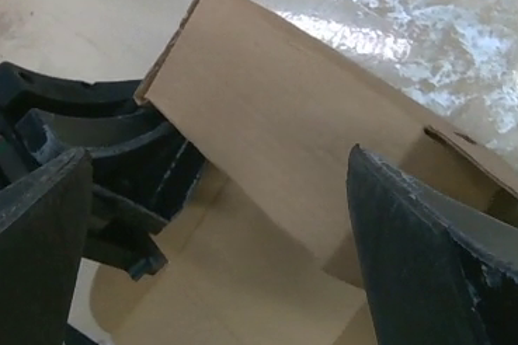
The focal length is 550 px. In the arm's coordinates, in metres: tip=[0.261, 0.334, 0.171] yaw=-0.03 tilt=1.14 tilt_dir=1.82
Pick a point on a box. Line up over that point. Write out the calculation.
Box: pixel (253, 330)
Spot straight below the gripper: (292, 169)
Offset right in the image ≈ -0.071 m
Offset up in the image ≈ -0.081 m
Image right, in the arm's axes = (cos(yaw), sin(yaw)) = (cos(-0.03), sin(-0.03)) = (1.000, -0.030)
Image up, in the arm's axes = (-sin(yaw), cos(yaw)) = (0.030, 1.000)
Move = offset right × image right + offset up × image up = -0.071 × (1.000, -0.030) + (-0.081) × (0.030, 1.000) = (-0.073, -0.079) m
Goal = tip + move = (0.261, 0.334) + (-0.073, -0.079) = (0.188, 0.255) m
Distance to move = √((-0.073)² + (-0.079)²) = 0.108 m
Lined up before the move (within 0.02 m)? 0.108 ≥ 0.02, so no
